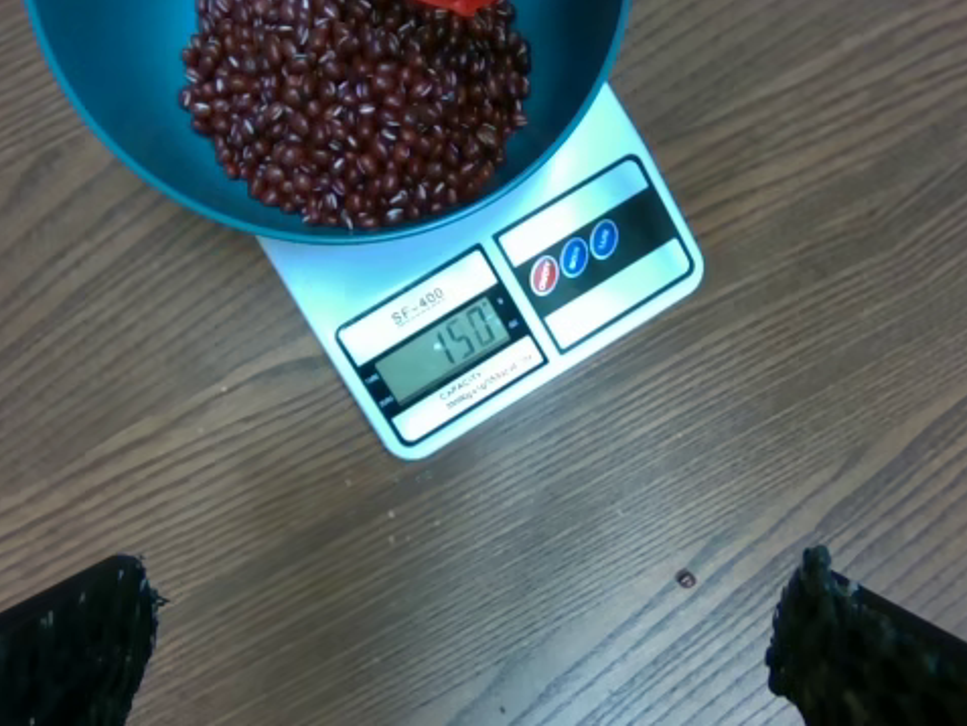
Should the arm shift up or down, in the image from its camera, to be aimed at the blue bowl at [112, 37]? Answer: Up.
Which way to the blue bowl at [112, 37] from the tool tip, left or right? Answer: Left.
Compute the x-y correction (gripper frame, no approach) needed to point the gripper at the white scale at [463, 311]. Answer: Left 0.5 centimetres and down 2.5 centimetres.
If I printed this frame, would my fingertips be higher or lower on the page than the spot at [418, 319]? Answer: Lower.
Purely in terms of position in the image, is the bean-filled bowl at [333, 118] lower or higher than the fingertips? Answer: Higher.
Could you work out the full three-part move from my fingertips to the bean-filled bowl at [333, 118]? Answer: Left 4.7 centimetres, up 4.9 centimetres and forward 16.0 centimetres.
